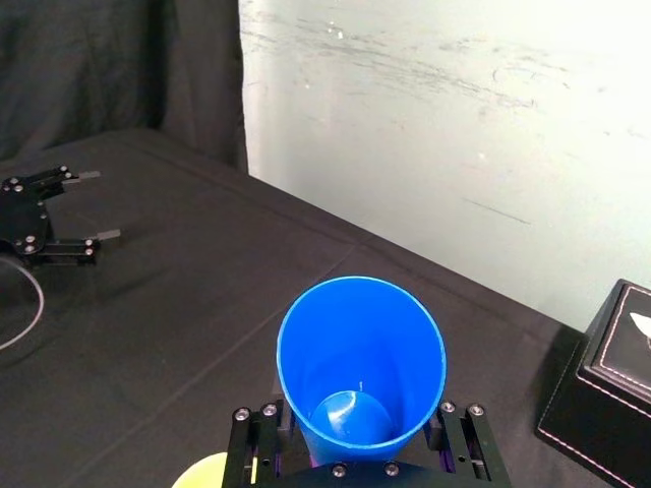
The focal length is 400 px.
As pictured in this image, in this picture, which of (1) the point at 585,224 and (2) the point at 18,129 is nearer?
(1) the point at 585,224

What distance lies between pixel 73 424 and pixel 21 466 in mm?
39

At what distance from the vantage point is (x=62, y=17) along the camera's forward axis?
658 millimetres

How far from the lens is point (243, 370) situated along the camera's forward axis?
374 mm

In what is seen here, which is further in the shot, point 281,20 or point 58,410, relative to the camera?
point 281,20

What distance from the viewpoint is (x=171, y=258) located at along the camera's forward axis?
0.50 metres

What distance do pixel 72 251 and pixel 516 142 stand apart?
2.019 feet

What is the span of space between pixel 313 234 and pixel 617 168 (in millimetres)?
435

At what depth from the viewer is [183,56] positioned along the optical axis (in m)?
0.82

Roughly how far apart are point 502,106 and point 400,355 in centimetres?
57.5

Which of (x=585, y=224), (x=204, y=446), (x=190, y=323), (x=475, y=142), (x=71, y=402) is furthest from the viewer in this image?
(x=475, y=142)

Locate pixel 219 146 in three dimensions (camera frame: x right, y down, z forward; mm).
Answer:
(-244, -229, 884)

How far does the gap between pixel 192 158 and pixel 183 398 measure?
1.614 ft

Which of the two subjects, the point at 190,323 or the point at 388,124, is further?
the point at 388,124

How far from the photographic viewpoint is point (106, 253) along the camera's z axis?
50.0 centimetres

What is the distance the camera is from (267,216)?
0.58 meters

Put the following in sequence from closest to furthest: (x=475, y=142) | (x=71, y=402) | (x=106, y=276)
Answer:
(x=71, y=402) < (x=106, y=276) < (x=475, y=142)

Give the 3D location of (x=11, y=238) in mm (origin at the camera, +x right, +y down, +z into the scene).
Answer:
(-262, -10, 326)

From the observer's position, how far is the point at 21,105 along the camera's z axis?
0.68m

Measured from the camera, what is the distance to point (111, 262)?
48.6cm

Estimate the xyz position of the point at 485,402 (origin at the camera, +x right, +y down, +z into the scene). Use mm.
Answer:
(140, 136, 357)

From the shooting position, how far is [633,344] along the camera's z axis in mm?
291

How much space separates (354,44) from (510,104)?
1.012 ft
